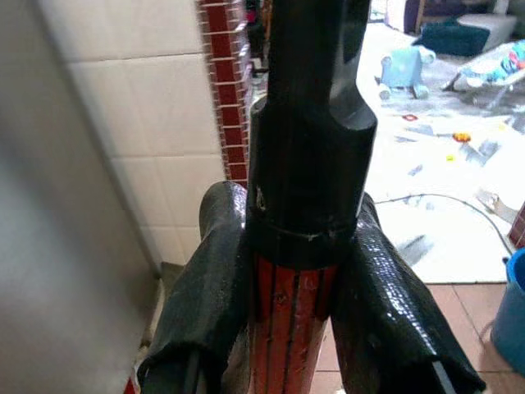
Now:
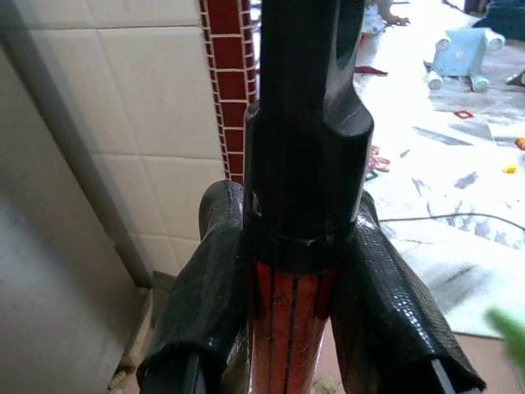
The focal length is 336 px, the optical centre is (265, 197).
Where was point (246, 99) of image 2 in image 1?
[238, 103]
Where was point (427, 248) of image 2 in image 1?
[389, 224]
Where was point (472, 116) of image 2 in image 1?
[417, 118]
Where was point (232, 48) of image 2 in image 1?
[227, 67]
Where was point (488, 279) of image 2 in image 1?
[438, 242]
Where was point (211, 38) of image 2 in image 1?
[212, 61]
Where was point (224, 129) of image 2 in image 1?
[223, 128]
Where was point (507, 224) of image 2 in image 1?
[451, 200]
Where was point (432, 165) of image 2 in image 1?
[388, 160]
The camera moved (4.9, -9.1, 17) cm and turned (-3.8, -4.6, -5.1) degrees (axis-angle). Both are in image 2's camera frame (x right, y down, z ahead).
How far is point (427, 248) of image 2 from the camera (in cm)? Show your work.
Same point in image 1: (389, 224)
Lens distortion: small
Corrected for the turn = (389, 224) rotated by (3.8, 4.6, 5.1) degrees = (418, 215)
Disparity in y = 215 - 248 = -33 px
Pixels from centre = 215 - 197 = 18 px
Depth = (focal length * move down - pixels from centre * move ahead) / disparity = (336 * (-9.1) - 18 * 17) / (-33) = (-3057.6 - 306) / (-33) = -3363.6 / (-33) = 101.9 cm
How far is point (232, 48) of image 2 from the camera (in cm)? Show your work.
Same point in image 1: (227, 67)
Lens distortion: small
Corrected for the turn = (227, 67) rotated by (3.8, 4.6, 5.1) degrees = (266, 40)
Disparity in x = 266 - 232 = 34 px
Pixels from centre = 266 - 265 = 1 px
Depth = (focal length * move right - pixels from centre * move ahead) / disparity = (336 * 4.9 - 1 * 17) / 34 = (1646.4 - 17) / 34 = 1629.4 / 34 = 47.9 cm
